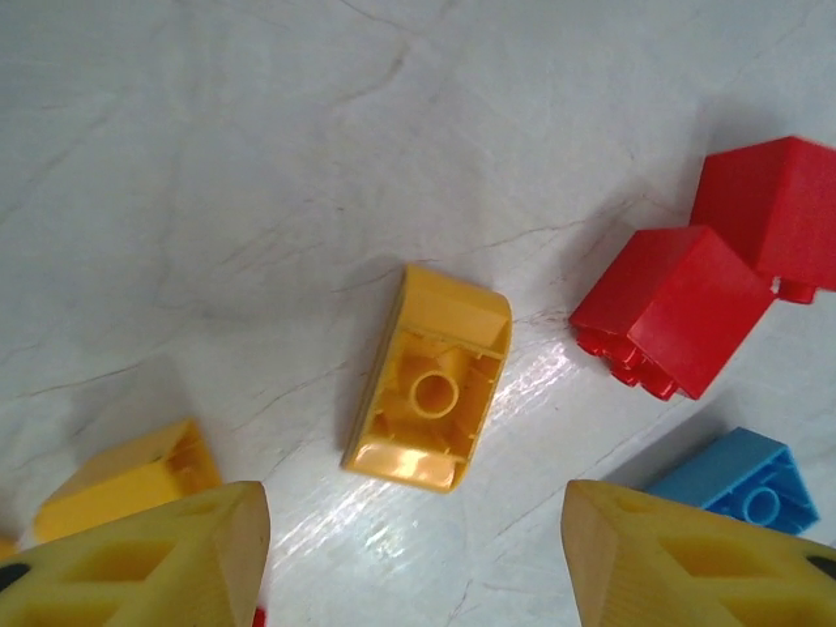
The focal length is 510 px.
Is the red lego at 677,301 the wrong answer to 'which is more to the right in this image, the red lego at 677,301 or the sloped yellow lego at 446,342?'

No

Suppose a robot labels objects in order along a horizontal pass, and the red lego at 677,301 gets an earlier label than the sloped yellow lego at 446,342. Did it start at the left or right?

Right

